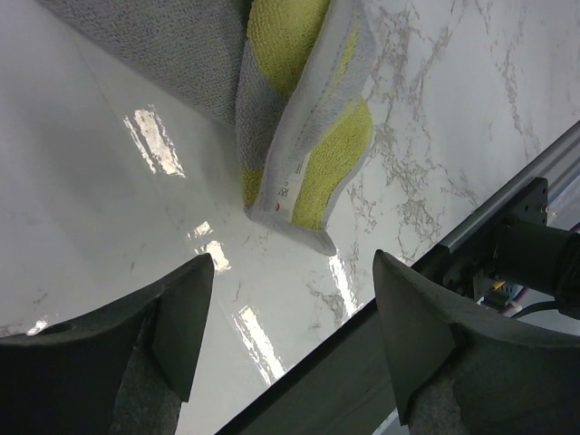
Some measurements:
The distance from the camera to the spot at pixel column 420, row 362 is 3.7 in.
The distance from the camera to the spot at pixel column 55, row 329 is 3.0 in.
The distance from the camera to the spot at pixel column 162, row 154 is 6.5 in.
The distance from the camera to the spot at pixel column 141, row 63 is 5.9 in.
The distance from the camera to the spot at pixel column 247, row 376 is 8.8 in.
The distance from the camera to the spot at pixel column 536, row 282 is 12.5 in.
